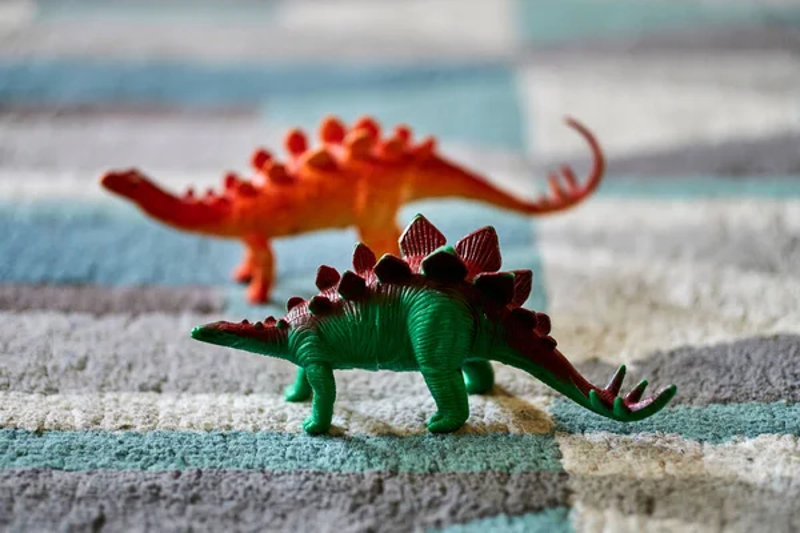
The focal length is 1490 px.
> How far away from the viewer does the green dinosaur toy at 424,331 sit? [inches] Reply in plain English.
Approximately 15.1 inches.
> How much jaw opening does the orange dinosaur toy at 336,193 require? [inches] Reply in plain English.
Looks like 1.3 inches.
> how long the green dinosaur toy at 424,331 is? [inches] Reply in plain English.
5.0 inches end to end.
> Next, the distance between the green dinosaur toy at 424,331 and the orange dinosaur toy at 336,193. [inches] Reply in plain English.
3.7 inches
